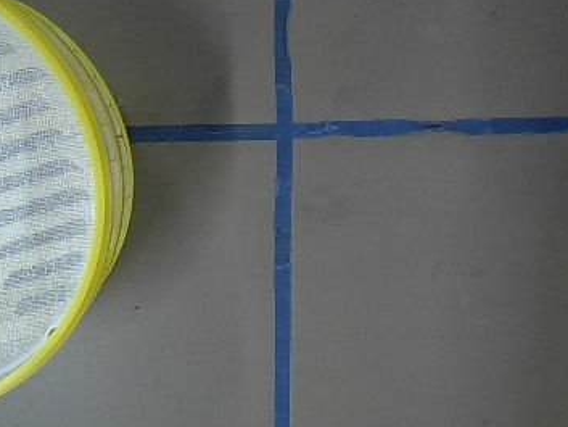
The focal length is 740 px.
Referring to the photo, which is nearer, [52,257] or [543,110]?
[52,257]

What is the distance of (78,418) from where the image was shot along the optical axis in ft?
1.549

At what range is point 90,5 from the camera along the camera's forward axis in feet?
1.442

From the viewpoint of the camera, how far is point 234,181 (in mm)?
461

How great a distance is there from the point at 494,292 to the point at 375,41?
0.570 feet

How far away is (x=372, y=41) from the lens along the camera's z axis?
1.496 feet

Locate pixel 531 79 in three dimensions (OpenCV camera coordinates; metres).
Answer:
(0.147, -0.079, 0.467)

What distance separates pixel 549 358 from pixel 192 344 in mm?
231

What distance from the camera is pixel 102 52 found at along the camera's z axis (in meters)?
0.444

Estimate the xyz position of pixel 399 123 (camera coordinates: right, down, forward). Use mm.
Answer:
(69, -54, 464)

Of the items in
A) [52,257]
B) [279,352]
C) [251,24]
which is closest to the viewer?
[52,257]

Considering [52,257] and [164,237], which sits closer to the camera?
[52,257]

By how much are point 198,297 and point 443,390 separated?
171mm

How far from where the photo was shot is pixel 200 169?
1.502 ft

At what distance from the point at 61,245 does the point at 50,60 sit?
0.098 metres

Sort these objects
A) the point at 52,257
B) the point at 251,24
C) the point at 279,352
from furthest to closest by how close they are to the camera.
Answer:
1. the point at 279,352
2. the point at 251,24
3. the point at 52,257

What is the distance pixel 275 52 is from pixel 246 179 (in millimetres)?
78

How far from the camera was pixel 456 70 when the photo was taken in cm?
46.2

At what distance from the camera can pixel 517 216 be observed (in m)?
0.478

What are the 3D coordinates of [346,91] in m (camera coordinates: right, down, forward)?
(0.037, -0.073, 0.459)

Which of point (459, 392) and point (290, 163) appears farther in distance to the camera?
point (459, 392)

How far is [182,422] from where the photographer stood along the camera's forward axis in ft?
1.571

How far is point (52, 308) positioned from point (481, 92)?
0.282m
